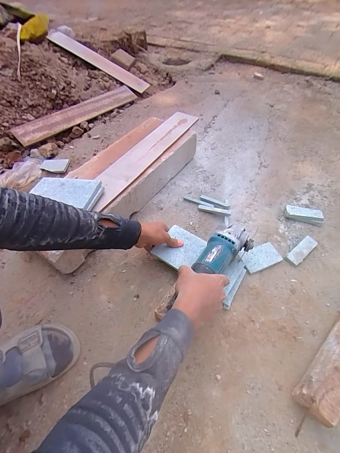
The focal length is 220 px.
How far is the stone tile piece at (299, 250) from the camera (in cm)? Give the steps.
Opposite edges: (290, 262), (313, 239)
Actual size ≈ 8.6 cm
Apparent size = √((313 - 290)² + (262 - 239)²) = 33 px
Distance = focal length × actual size / apparent size = 220 × 8.6 / 33 = 57.3 cm
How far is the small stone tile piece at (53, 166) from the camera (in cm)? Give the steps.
Opposite edges: (40, 167), (68, 165)
Actual size ≈ 10.6 cm
Apparent size = √((68 - 40)² + (167 - 165)²) = 28 px
Distance = focal length × actual size / apparent size = 220 × 10.6 / 28 = 83.3 cm
